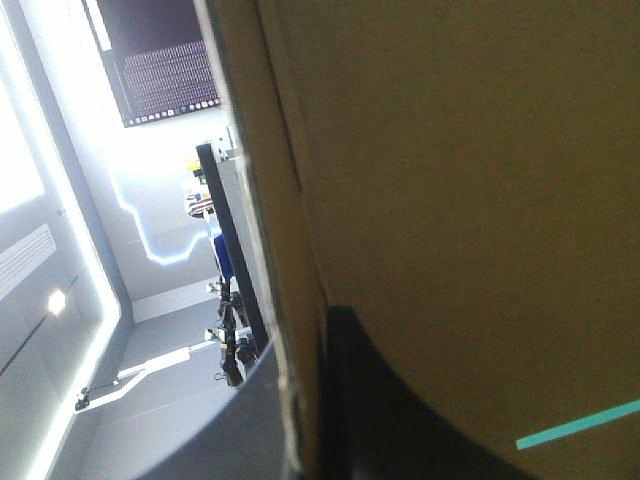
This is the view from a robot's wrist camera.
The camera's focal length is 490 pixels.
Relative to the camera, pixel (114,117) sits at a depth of 4.8 m.
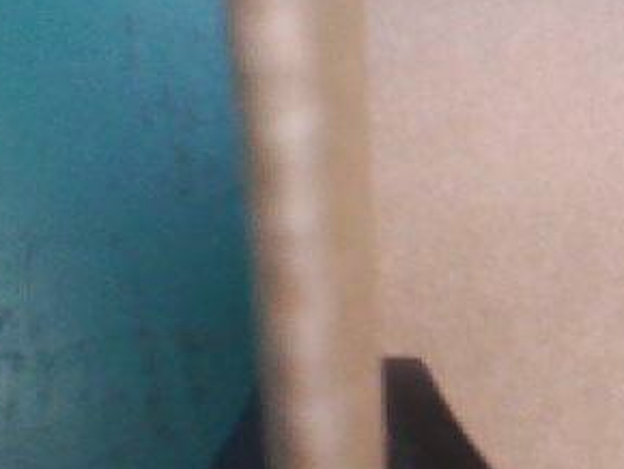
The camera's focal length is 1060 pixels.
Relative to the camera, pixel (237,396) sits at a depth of 0.2 m.
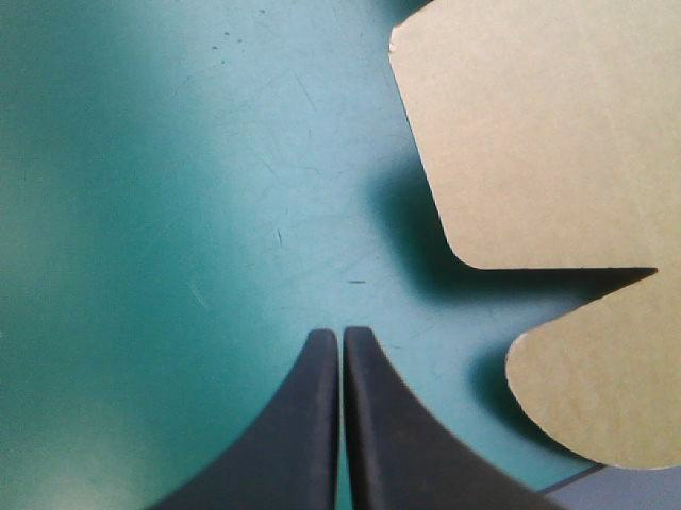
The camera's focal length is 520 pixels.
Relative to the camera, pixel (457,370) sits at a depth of 0.3 m.
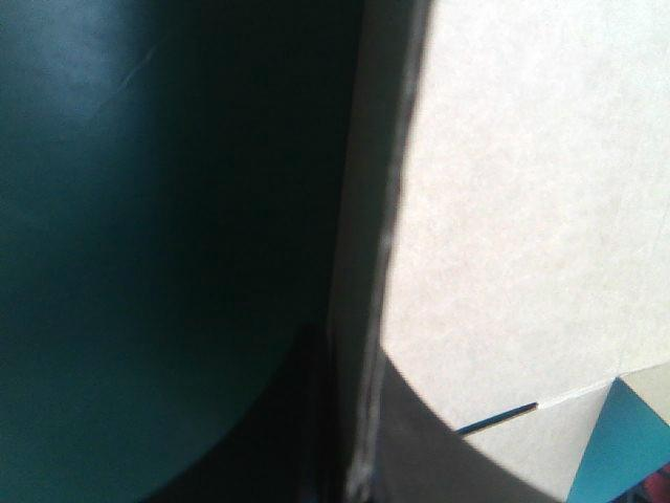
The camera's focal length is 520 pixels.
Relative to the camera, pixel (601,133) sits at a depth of 0.2 m.
